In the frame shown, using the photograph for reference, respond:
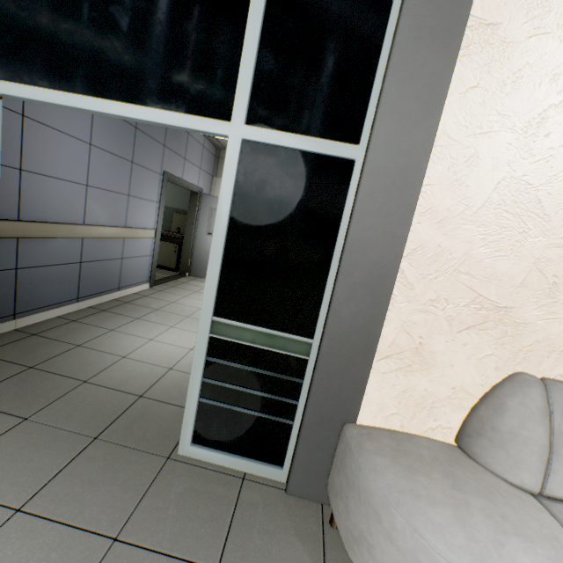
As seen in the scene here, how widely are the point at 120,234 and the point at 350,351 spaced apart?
400cm

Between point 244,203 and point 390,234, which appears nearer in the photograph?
point 390,234

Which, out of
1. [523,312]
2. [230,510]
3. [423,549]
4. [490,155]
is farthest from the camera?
[230,510]

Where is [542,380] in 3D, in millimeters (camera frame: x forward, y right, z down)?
(1387, 1285, 488)

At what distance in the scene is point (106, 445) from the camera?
1.80 meters

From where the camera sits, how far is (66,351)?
2.75 meters

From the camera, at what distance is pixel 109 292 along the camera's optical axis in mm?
4336

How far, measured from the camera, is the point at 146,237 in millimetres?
4887

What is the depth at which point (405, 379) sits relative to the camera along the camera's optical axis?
61.9 inches

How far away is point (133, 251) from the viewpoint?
15.4ft

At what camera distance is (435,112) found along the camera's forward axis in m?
1.33

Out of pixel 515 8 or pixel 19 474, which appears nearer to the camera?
pixel 515 8

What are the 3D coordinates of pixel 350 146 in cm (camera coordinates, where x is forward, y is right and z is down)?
(147, 36, -70)

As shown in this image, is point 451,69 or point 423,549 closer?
point 423,549

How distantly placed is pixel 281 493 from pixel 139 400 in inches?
51.7

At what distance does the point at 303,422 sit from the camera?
1.65 meters

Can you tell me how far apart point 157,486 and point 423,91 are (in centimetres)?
250

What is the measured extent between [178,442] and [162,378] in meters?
0.82

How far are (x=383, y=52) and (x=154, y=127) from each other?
428cm

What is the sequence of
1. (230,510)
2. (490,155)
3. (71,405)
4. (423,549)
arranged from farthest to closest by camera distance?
1. (71,405)
2. (230,510)
3. (490,155)
4. (423,549)

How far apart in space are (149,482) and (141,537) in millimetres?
299

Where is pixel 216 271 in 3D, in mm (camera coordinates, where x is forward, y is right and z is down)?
(1640, -377, -59)

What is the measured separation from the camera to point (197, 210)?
6789mm
